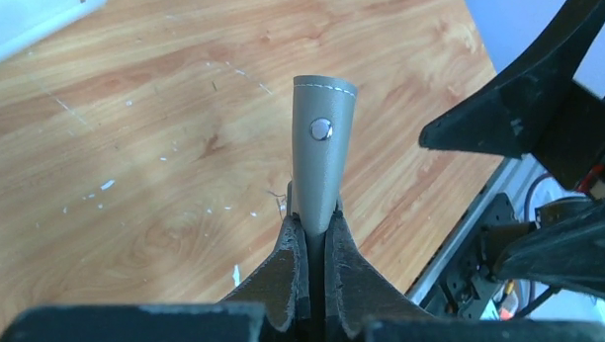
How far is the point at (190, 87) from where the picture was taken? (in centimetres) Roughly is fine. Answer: 30 cm
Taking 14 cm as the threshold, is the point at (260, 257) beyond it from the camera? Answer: Yes
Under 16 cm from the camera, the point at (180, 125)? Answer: No
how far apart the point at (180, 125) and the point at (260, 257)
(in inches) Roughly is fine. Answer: 4 in
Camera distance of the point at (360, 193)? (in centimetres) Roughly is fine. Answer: 39 cm
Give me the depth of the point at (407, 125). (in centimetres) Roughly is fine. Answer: 46 cm
